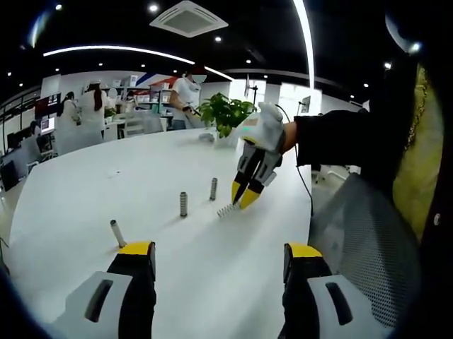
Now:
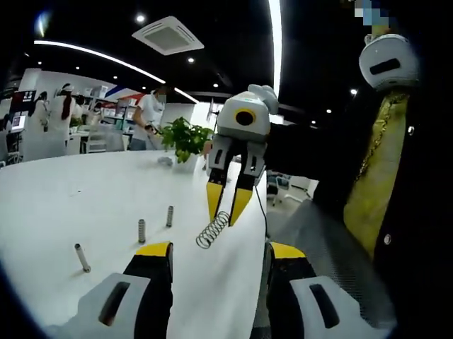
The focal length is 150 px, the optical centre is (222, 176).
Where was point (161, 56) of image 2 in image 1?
[185, 39]
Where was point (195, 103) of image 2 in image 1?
[230, 81]
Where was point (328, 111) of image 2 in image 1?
[366, 85]
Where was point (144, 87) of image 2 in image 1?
[175, 71]
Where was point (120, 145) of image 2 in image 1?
[159, 128]
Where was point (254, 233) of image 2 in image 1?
[298, 210]
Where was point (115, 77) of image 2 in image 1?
[143, 65]
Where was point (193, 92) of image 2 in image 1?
[227, 70]
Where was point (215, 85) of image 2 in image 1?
[248, 61]
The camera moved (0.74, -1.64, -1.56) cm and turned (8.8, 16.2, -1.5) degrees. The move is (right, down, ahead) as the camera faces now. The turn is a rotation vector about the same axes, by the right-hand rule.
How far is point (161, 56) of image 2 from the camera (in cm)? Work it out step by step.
Match in image 1: (185, 39)
Lens distortion: too large to triangulate
Depth by eye ~ 268.0 cm
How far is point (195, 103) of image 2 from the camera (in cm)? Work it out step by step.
Match in image 1: (230, 81)
Lens distortion: too large to triangulate
Depth by eye ~ 563.8 cm
